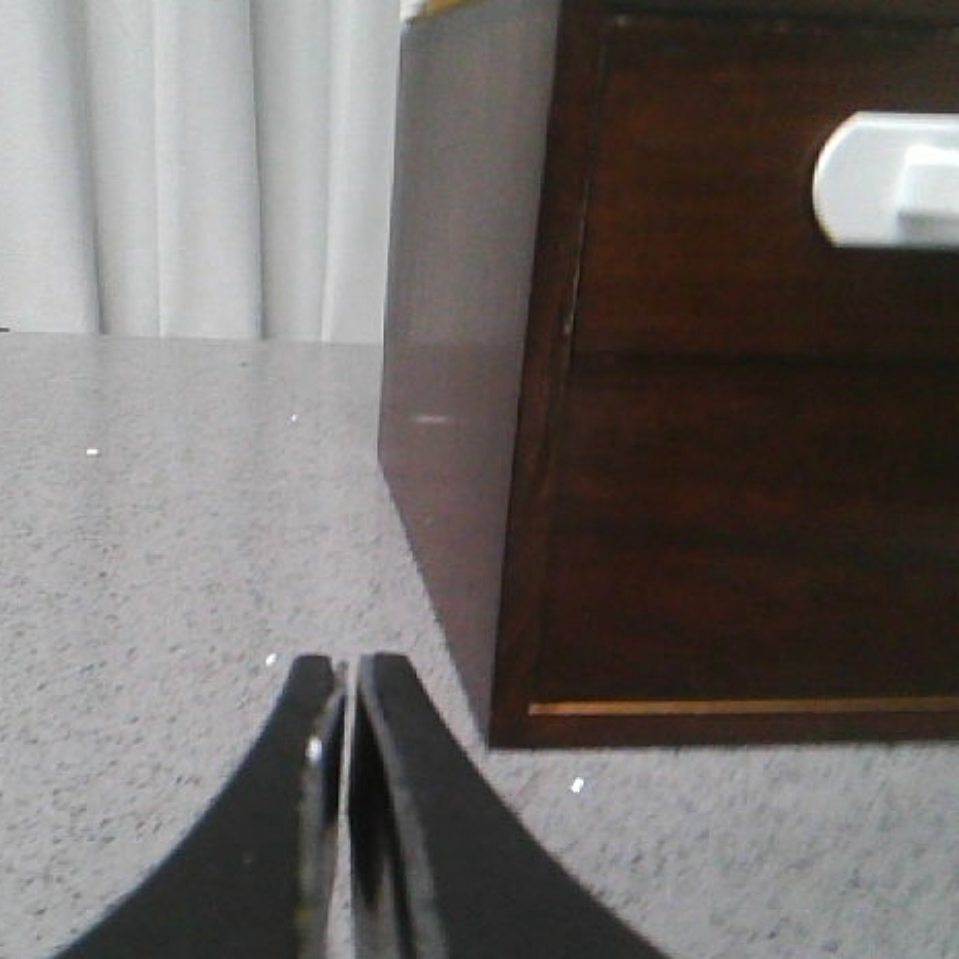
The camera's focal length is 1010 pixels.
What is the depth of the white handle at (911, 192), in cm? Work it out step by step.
True size ≈ 3.1 cm
Edges: (911, 114), (911, 246)
Apparent size = 246 − 114 = 132 px
Distance from the camera = focal length × true size / apparent size = 1010 × 3.1 / 132 = 23.7 cm
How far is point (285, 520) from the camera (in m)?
0.449
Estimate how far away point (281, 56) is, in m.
0.703
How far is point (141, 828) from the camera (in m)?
0.260
